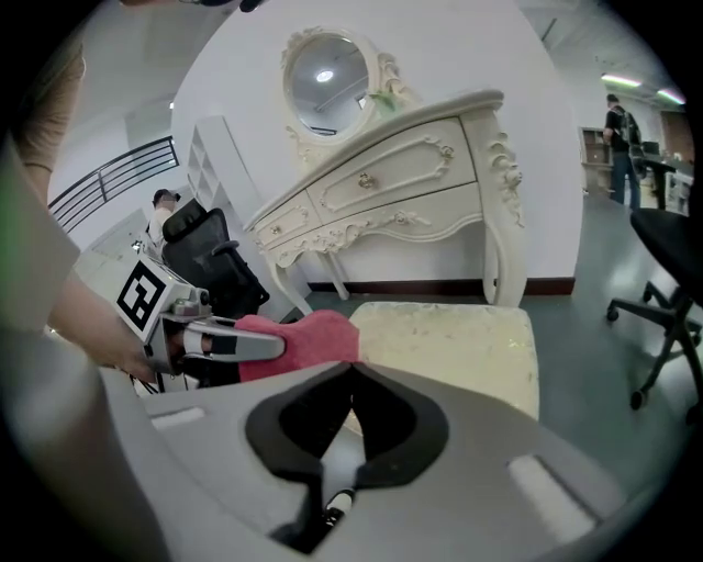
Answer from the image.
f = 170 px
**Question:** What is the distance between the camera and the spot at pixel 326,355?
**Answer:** 20.2 cm

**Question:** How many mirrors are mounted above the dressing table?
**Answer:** There is one mirror above the dressing table.

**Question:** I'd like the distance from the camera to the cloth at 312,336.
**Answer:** 20.1 cm

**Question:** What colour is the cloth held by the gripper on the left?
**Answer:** Pinkish red.

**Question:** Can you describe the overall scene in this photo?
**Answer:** A fisheye view shows an indoor room with an ornate cream dressing table and mirror against a white wall, and a pale padded seat in front of it. A second gripper with a black-and-white marker holds a reddish cloth at the seat. Office chairs and people can be seen in the background.

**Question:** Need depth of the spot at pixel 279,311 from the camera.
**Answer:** 144.4 cm

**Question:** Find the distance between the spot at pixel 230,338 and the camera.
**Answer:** 13.8 cm

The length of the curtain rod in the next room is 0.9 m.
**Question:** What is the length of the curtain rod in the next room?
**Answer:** The curtain rod in the next room is 0.9 m long.

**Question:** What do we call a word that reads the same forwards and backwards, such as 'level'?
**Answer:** A word that reads the same in both directions is called a palindrome.

